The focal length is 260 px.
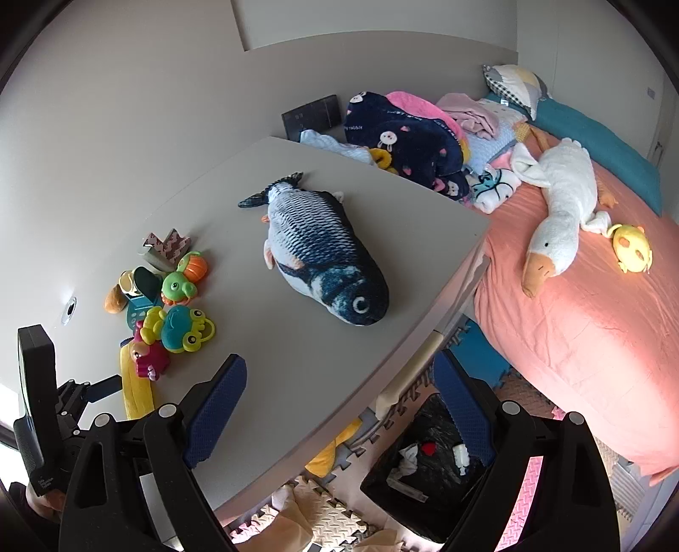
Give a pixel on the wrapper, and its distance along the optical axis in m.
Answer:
(136,390), 0.190 m

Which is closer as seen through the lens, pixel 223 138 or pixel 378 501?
pixel 223 138

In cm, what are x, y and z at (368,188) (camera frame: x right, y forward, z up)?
(3.9, 33.4, 13.1)

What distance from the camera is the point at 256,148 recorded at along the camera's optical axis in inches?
18.63

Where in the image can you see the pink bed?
[572,339]

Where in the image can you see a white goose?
[559, 204]

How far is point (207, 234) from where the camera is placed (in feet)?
1.085

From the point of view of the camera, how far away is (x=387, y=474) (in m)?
0.649

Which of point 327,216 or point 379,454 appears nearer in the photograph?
point 327,216

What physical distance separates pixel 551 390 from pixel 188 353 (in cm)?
106.9

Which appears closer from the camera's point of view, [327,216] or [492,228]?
[327,216]

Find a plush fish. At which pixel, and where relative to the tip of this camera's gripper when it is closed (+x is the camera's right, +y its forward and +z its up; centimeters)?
[322, 254], offset (-1.5, 8.4, 6.2)

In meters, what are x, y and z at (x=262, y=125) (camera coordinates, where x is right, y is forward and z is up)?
(-0.171, 0.480, 0.353)

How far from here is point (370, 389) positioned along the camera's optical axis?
231mm

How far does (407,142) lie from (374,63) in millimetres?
365

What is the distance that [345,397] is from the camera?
19.3 centimetres

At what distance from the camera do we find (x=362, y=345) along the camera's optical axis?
21.5cm

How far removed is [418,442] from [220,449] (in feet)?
2.452

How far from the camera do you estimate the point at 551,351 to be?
583mm

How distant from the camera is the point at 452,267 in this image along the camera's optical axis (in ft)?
0.810

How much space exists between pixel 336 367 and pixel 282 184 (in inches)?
9.70

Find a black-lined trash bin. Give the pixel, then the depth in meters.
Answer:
(424,458), 0.681 meters
